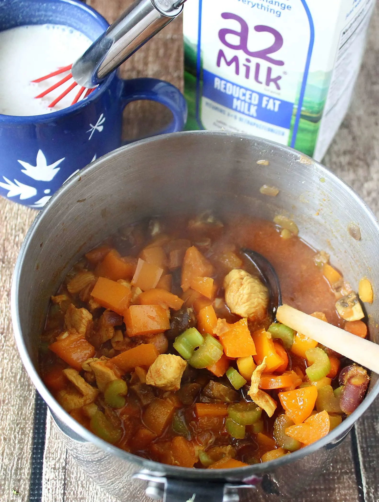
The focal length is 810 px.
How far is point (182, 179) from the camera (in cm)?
54.8
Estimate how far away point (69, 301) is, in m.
0.529
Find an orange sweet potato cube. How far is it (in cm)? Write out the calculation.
Pixel: (146, 320)
Opposite edges: (124, 321), (168, 319)
Size in pixels = √((168 − 124)² + (321 − 319)²) = 44 px
Real size ≈ 2.8 cm
Distance from the camera = focal length × real size ÷ size in pixels = 810 × 2.8 ÷ 44 = 51.5 cm
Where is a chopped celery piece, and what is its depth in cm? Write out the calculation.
Pixel: (282, 434)
Opposite edges: (278, 416), (291, 451)
Size in pixels = √((291 − 278)² + (451 − 416)²) = 37 px
Real size ≈ 2.2 cm
Distance from the camera = focal length × real size ÷ size in pixels = 810 × 2.2 ÷ 37 = 48.2 cm
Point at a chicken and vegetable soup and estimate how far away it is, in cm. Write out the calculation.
Pixel: (200, 344)
Opposite edges: (42, 333), (366, 371)
Size in pixels = √((366 − 42)² + (371 − 333)²) = 326 px
Real size ≈ 20.2 cm
Distance from the camera = focal length × real size ÷ size in pixels = 810 × 20.2 ÷ 326 = 50.2 cm
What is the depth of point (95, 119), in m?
0.517
